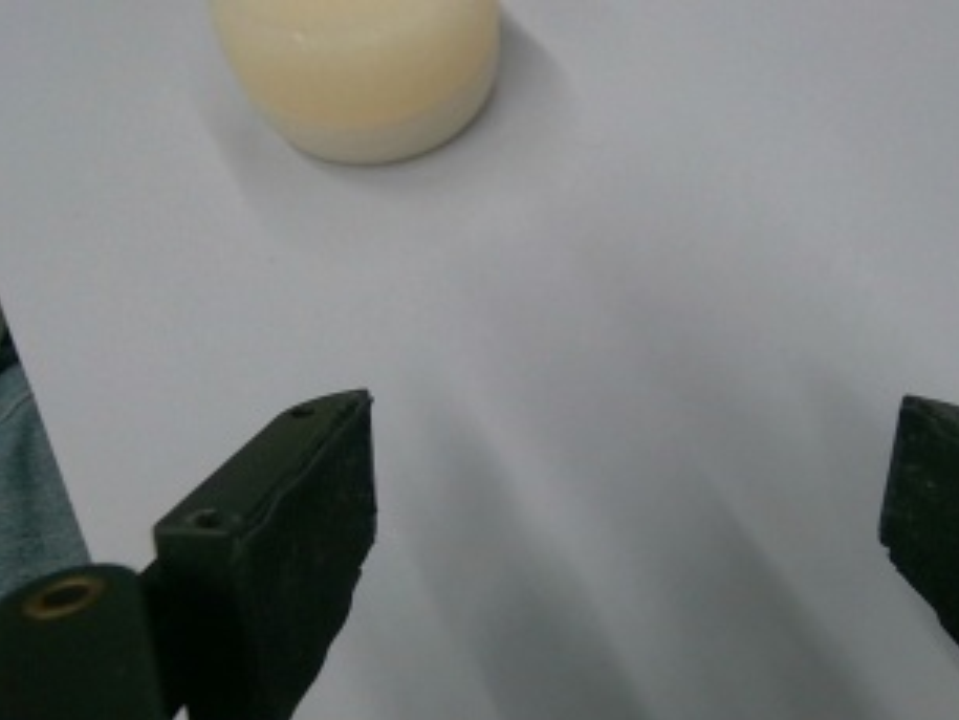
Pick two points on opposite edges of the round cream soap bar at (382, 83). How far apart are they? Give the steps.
Physical size ≈ 5.6 cm
Edges: (240, 83), (492, 83)
Size in pixels = 492 − 240 = 252 px
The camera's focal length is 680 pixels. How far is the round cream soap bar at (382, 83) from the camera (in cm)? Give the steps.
Depth = focal length × physical size / size in pixels = 680 × 5.6 / 252 = 15.1 cm
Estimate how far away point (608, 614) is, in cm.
12.1
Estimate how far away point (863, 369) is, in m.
0.139
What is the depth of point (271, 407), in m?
0.140
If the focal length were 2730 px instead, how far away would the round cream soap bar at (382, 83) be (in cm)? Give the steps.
Depth = focal length × physical size / size in pixels = 2730 × 5.6 / 252 = 60.7 cm
